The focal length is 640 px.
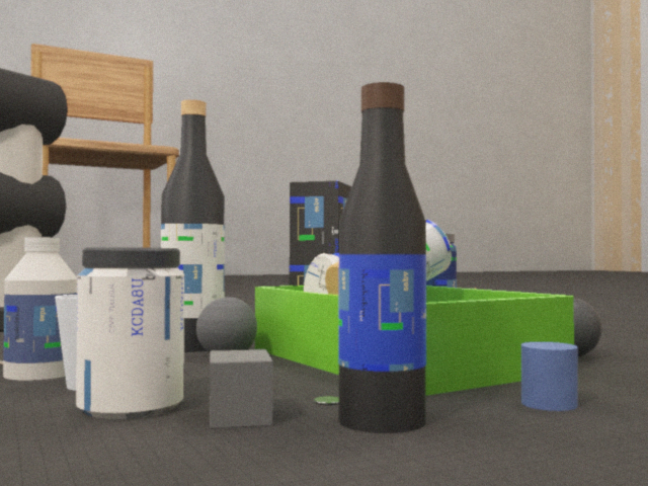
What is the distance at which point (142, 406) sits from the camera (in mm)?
443

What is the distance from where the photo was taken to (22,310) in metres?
0.583

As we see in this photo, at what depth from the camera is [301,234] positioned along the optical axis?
880 millimetres

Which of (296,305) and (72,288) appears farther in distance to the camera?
(296,305)

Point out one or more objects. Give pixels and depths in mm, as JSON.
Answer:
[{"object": "jar", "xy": [130, 332], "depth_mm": 441}, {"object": "bottle", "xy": [35, 312], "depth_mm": 584}, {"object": "ball", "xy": [227, 325], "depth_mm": 674}]

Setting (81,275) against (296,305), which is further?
(296,305)

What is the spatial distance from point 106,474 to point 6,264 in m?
0.727

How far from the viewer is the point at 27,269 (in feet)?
1.937

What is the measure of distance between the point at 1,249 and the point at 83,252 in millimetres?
586

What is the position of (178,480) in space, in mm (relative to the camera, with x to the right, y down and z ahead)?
(-74, 121, 325)

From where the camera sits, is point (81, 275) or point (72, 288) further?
point (72, 288)

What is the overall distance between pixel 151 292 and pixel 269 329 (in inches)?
11.77

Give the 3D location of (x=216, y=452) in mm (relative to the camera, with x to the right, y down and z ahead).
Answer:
(-63, 122, 371)

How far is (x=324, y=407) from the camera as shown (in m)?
0.478

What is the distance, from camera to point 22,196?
0.959 meters

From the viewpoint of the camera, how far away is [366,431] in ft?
1.349

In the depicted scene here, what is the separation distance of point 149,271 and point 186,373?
7.73 inches

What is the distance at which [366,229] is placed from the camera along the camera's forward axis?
0.413m
